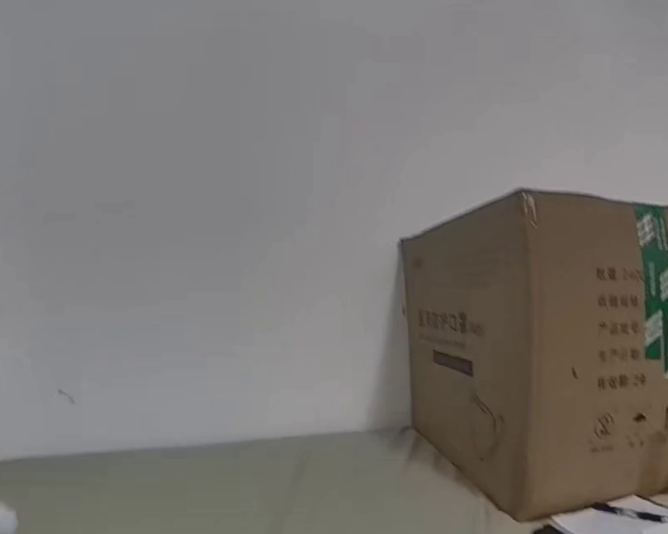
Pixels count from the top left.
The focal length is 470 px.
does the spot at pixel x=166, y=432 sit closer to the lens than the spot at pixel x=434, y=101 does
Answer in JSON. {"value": true}
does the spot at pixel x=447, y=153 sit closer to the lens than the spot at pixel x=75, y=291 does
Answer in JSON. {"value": false}
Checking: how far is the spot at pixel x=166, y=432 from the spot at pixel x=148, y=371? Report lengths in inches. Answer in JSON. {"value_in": 6.6}
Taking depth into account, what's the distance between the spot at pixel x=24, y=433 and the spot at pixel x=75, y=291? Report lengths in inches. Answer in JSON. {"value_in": 17.1}
